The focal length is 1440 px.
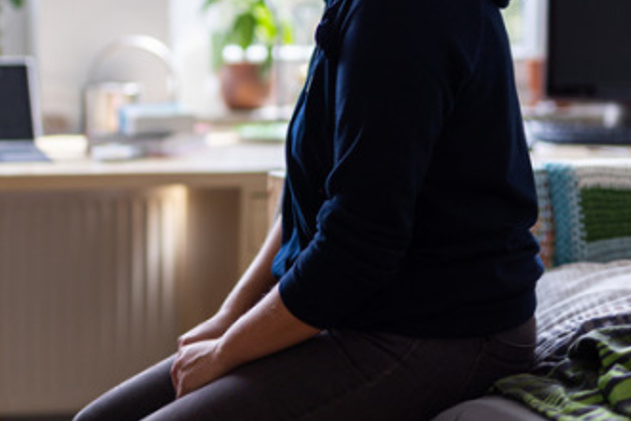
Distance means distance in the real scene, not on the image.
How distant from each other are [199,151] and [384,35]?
1435 millimetres

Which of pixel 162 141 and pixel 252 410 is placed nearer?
pixel 252 410

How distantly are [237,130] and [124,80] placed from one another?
276mm

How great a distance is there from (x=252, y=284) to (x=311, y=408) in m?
0.34

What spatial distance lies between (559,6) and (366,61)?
1.89 meters

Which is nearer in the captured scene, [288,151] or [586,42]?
[288,151]

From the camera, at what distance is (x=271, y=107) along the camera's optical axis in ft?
11.3

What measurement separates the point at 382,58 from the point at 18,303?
1835 mm

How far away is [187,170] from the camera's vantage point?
2.56 m

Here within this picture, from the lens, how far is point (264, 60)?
132 inches

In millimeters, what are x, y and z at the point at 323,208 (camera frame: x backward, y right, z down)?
(-1529, 8, -2)

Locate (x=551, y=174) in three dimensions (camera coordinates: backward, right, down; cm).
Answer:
(-206, 33, -5)

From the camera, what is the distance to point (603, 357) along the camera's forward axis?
162 cm

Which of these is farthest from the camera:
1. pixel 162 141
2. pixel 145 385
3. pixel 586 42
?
pixel 586 42

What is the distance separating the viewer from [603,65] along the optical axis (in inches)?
130

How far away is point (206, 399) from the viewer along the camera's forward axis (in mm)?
1585

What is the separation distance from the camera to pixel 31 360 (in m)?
3.15

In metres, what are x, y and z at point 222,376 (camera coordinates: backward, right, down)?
(-1.63, -0.11, 0.19)

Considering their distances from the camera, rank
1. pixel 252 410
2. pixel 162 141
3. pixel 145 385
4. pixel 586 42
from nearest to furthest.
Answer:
pixel 252 410 → pixel 145 385 → pixel 162 141 → pixel 586 42

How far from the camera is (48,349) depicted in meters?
3.16

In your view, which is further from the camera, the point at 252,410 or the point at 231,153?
the point at 231,153

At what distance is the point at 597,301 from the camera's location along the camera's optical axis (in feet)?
5.99

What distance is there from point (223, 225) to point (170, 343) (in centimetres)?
32
